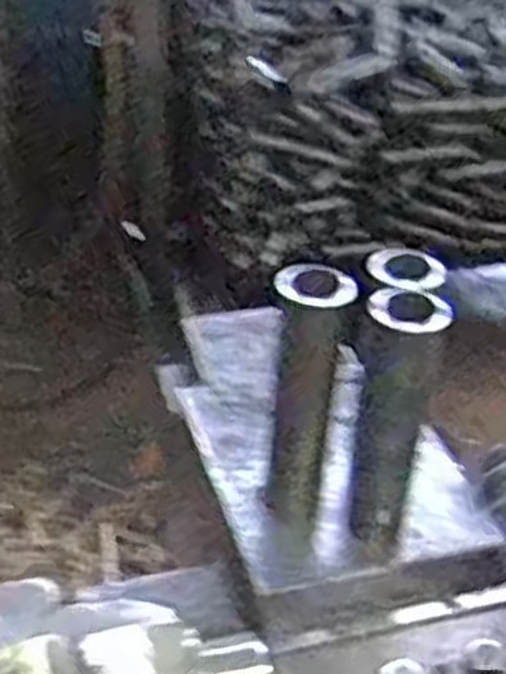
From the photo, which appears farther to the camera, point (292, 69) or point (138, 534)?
point (292, 69)

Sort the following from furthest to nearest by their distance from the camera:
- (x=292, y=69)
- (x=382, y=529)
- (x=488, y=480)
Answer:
(x=292, y=69) → (x=382, y=529) → (x=488, y=480)

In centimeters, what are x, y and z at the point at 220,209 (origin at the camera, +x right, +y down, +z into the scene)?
(-6.7, -26.8, 226.2)

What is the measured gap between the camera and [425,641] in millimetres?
681

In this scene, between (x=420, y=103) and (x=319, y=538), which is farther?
(x=420, y=103)

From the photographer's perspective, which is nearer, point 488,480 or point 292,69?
point 488,480

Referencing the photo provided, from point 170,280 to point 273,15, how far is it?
619 millimetres

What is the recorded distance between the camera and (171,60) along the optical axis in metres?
2.174

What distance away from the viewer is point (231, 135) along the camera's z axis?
7.099 feet

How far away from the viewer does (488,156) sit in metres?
2.205

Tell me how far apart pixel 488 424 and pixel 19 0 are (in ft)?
4.202

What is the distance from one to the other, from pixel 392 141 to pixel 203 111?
0.393 m

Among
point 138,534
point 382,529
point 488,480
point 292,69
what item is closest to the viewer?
point 488,480

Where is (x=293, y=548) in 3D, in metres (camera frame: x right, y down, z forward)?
(0.030, 0.154, 0.750)

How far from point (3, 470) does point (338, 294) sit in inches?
62.89

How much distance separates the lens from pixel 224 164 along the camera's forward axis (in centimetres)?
220.1

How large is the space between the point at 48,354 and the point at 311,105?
0.745 m

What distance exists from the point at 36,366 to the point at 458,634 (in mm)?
1642

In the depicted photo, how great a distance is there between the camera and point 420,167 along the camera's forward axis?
223.0 cm

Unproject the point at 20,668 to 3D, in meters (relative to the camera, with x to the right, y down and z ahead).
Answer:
(-0.104, 0.149, 0.467)

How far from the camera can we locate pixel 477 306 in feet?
8.459

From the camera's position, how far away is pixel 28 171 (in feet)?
7.537

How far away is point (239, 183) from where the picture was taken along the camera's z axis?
2.198m
